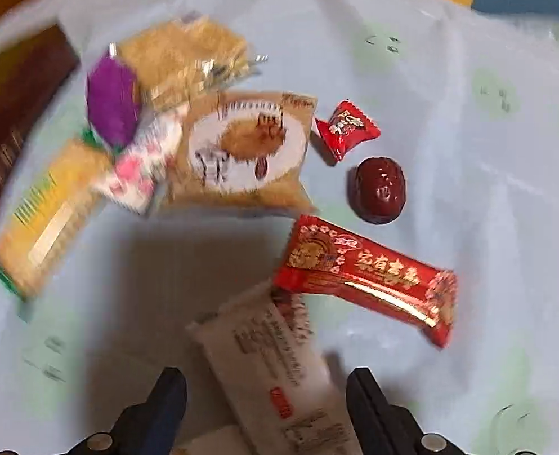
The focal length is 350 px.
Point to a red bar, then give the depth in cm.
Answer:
(362, 277), 12.8 cm

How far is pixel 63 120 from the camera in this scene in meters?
0.21

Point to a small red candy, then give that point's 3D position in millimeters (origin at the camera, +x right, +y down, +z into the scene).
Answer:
[343,127], at (32, -50, 164)

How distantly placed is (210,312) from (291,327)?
0.139 feet

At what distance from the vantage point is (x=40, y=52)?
0.20 metres

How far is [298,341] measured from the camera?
117mm

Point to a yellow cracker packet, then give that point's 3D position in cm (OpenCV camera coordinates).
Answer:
(48, 221), at (-11.9, -0.7, 15.1)

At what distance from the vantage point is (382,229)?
6.13 inches

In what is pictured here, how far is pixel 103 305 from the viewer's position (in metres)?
0.15

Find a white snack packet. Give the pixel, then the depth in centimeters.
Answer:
(278, 366), 11.4 centimeters

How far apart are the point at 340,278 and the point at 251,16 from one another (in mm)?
234

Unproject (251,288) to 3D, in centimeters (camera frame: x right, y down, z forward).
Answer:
(-1.2, 2.6, 14.6)

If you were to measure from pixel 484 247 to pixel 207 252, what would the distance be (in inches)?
5.28

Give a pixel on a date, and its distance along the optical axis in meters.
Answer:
(378, 186), 0.146 meters

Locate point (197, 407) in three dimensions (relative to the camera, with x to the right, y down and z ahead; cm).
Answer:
(-3.3, 7.2, 12.4)

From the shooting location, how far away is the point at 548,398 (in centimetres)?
11.2

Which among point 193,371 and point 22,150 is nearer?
point 193,371

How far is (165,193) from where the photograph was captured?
0.487 feet

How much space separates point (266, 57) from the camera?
218 millimetres

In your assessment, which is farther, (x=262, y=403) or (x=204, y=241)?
(x=204, y=241)

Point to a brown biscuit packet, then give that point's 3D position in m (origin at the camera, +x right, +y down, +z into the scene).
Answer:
(245,146), at (-0.015, -0.037, 0.153)

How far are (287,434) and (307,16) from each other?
0.28 metres
